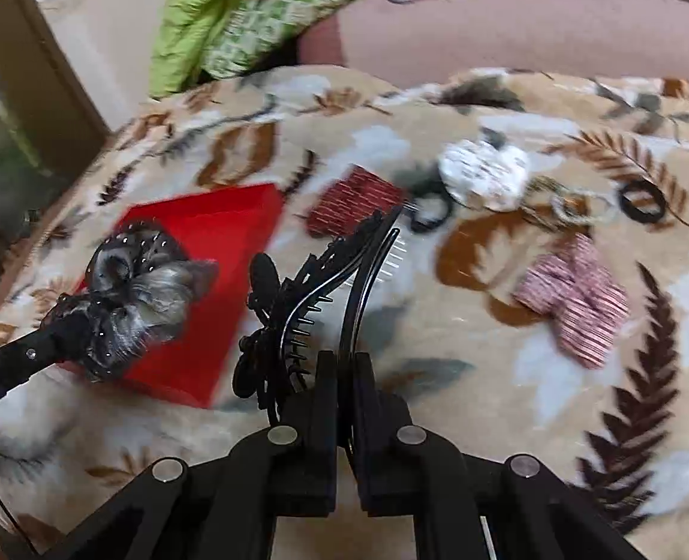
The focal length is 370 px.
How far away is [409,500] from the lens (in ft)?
0.220

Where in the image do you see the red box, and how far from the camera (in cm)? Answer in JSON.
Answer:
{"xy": [218, 307], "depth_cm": 32.5}

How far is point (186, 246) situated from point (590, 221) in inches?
16.65

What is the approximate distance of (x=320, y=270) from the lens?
136 mm

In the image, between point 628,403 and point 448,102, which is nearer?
point 628,403

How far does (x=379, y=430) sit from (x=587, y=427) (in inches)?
7.30

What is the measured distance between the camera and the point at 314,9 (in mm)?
466

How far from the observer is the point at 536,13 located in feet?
1.200

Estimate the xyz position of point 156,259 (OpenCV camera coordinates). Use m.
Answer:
(-0.101, -0.010, 0.180)

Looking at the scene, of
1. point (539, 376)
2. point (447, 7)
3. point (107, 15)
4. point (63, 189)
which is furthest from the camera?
point (63, 189)

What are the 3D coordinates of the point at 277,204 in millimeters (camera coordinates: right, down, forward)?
(-71, -80, 380)

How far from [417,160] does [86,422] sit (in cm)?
43.1

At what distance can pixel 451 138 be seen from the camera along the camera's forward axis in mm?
391

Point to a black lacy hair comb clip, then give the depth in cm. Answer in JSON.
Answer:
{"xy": [320, 283], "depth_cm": 13.4}

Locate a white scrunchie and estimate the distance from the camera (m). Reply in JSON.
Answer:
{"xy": [485, 172], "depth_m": 0.290}

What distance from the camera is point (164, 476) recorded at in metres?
0.062

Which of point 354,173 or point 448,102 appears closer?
point 354,173

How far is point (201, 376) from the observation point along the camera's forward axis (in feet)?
0.923

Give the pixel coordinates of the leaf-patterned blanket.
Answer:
(644, 391)

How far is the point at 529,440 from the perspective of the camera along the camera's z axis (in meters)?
0.190

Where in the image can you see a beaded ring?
(572,205)

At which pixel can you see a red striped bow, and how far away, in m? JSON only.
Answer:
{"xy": [356, 202], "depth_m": 0.319}

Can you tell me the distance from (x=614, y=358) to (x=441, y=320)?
0.437 feet
